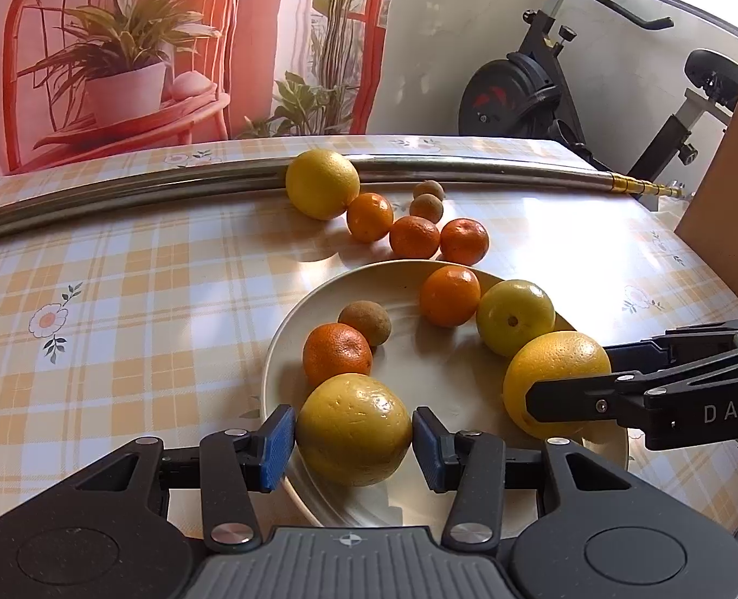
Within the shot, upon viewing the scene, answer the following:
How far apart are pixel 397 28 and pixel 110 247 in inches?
53.64

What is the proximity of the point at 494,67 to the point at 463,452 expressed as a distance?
1463 mm

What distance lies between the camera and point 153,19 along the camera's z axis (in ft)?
1.446

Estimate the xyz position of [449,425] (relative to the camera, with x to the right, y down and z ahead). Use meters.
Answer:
(0.042, 0.065, 0.201)

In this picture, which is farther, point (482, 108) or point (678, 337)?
point (482, 108)

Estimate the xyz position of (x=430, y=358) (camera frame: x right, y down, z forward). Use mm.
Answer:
(36, 34, 232)

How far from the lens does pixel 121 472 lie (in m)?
0.073

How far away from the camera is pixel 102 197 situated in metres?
0.282

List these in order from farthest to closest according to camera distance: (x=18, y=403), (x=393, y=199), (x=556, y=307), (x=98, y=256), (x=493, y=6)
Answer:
1. (x=493, y=6)
2. (x=393, y=199)
3. (x=556, y=307)
4. (x=98, y=256)
5. (x=18, y=403)

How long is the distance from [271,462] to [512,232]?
32.9cm

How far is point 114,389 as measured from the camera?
0.608 ft

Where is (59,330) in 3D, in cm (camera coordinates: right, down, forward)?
(-19.7, 1.7, 20.3)

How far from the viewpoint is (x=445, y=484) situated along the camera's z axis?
3.86 inches

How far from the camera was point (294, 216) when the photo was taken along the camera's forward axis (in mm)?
324

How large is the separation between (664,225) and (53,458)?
717mm

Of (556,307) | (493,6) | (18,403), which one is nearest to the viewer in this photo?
(18,403)

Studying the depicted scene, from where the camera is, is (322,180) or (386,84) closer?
(322,180)

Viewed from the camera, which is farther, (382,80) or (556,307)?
(382,80)

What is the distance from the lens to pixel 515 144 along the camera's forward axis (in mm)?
579

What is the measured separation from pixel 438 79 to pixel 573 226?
1297 mm

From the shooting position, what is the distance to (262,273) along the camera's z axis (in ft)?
0.885

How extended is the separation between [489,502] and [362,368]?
0.126 meters

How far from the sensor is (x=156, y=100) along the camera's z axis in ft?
1.762
